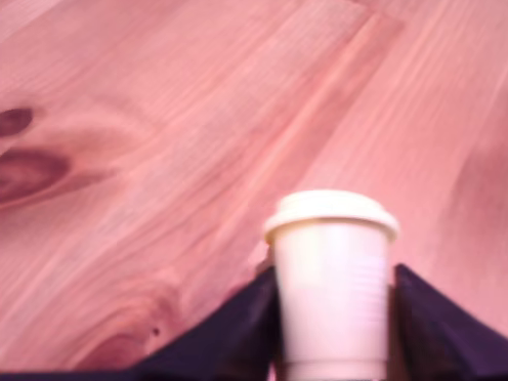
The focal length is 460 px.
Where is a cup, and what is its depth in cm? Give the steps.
Pixel: (330, 236)
Edge pixels: (279, 286), (387, 286)
Size in the image = 387 - 279 = 108 px
True size ≈ 2.6 cm
Depth = focal length × true size / size in the image = 460 × 2.6 / 108 = 11.1 cm
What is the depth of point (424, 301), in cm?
10.6
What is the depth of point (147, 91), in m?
0.177
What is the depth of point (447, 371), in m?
0.090
